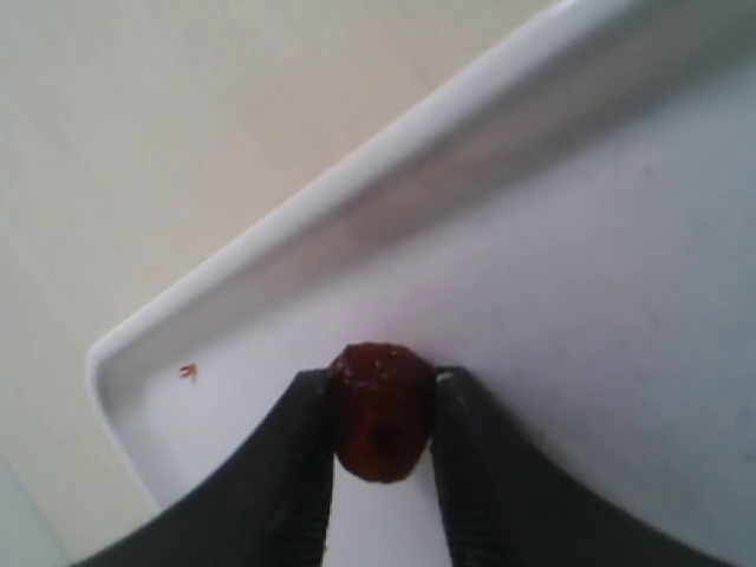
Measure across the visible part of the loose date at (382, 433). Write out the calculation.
Actual size ≈ 2.7 cm
Endpoints: (382, 343), (382, 483)
Size in pixels = 483 − 343 = 140 px
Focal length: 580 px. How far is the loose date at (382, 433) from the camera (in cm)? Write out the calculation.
Distance from the camera = focal length × actual size / size in pixels = 580 × 2.7 / 140 = 11.2 cm
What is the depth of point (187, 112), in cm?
14.1
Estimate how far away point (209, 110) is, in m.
0.14
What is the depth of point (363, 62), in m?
0.11
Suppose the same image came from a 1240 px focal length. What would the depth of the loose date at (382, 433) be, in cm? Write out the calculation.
Distance from the camera = focal length × actual size / size in pixels = 1240 × 2.7 / 140 = 23.9 cm
